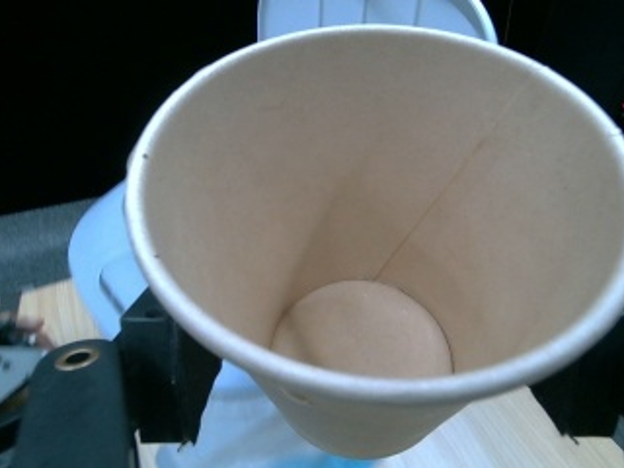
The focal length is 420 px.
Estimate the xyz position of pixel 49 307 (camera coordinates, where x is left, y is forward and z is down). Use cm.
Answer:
(30.2, 49.3, 8.4)

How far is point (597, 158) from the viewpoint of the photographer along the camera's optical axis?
6.7 centimetres

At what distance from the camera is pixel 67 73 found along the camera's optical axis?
3.797 ft

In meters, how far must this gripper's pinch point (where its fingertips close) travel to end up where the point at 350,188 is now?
0.023

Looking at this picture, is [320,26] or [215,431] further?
[320,26]

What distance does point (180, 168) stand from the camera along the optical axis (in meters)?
0.075

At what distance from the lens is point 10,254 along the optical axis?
1.382 metres

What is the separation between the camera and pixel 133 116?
4.211ft

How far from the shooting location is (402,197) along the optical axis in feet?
0.396

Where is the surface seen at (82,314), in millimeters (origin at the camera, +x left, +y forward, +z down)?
(261, 487, 92)

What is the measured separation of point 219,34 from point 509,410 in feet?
3.910

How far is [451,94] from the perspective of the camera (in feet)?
0.293

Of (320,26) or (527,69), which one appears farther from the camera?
(320,26)

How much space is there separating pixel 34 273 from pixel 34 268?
26mm

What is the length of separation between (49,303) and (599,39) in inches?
60.76

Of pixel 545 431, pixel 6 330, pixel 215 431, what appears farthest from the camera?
pixel 545 431

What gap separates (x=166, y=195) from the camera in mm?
70

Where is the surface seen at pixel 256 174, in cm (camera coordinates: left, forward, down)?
(1.2, 9.4, -1.3)

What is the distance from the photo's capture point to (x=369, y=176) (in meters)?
0.116

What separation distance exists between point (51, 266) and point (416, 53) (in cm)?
151.4

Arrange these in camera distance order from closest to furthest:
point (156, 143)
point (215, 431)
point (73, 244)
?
point (156, 143) < point (215, 431) < point (73, 244)

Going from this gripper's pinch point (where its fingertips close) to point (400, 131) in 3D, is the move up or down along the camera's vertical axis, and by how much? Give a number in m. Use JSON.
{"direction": "up", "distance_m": 0.033}

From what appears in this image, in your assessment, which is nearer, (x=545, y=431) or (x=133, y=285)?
(x=133, y=285)

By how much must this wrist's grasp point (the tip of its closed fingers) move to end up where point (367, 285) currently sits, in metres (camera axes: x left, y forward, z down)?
(-0.008, 0.042, 0.010)

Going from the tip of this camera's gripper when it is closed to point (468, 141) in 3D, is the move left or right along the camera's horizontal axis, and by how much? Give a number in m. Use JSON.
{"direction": "right", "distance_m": 0.022}

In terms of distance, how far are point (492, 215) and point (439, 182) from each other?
0.018m

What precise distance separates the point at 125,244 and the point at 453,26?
7.56 inches
